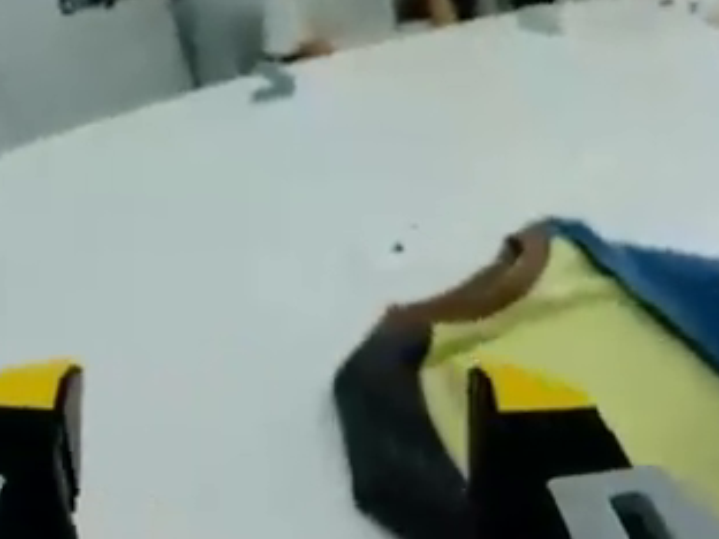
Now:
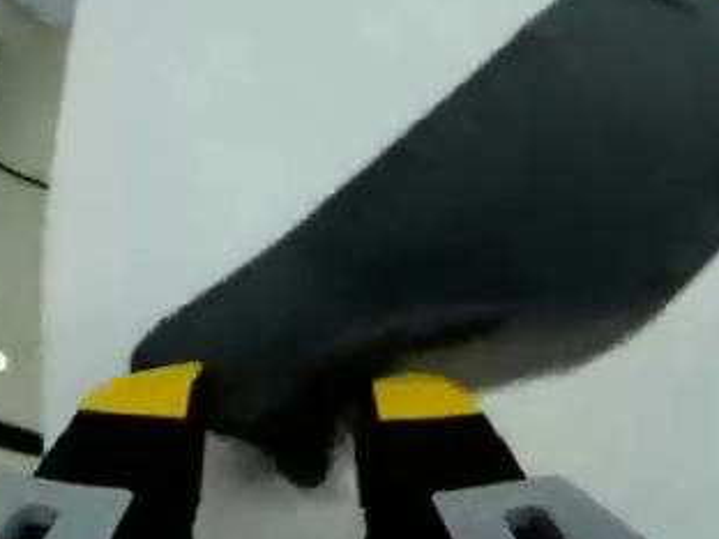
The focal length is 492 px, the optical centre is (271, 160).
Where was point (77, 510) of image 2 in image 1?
on the gripper
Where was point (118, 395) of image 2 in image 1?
on the gripper
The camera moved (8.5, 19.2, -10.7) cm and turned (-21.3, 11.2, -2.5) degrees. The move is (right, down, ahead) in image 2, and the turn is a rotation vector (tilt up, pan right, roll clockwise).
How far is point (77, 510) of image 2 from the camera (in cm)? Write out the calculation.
Match in image 1: it moves with the camera, so can't triangulate
Estimated depth ~ 5.2 cm
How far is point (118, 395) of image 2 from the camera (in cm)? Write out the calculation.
Match in image 1: it moves with the camera, so can't triangulate
Estimated depth ~ 9.3 cm
